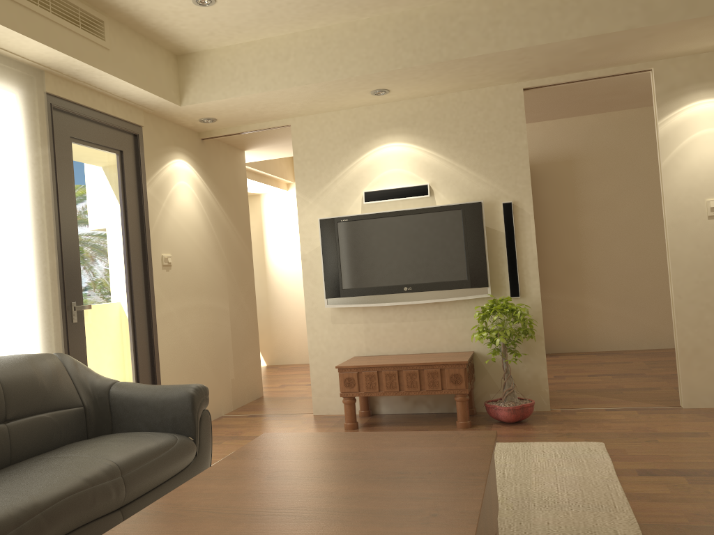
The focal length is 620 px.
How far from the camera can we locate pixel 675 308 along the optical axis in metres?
4.59

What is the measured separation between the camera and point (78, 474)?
2.49m

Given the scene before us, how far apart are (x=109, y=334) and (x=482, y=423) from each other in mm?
2773

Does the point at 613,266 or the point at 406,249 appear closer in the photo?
the point at 406,249

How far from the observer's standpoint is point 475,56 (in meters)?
4.22

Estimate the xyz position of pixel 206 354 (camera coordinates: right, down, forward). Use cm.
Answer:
(-133, 77, 546)

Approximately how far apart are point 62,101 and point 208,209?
1873 mm

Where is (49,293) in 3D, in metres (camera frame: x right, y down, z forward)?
(-1.85, 0.16, 3.72)

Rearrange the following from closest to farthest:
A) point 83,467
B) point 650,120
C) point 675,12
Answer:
1. point 83,467
2. point 675,12
3. point 650,120

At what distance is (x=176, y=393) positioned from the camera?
10.9ft

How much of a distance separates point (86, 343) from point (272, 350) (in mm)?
4951

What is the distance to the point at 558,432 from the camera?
13.8 ft

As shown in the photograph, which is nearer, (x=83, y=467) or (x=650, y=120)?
(x=83, y=467)

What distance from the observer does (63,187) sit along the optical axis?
3.97 metres

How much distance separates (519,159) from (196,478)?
364 cm

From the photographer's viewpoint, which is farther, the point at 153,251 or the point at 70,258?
the point at 153,251

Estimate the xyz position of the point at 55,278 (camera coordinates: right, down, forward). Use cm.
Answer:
(-185, 7, 378)

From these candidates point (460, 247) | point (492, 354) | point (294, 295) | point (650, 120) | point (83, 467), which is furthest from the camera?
point (294, 295)

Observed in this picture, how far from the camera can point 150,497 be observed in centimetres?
285

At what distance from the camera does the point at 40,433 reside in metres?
3.00

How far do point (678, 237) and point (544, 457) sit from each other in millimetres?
2070

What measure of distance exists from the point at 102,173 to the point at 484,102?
297 cm

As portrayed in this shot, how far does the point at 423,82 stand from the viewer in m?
4.70
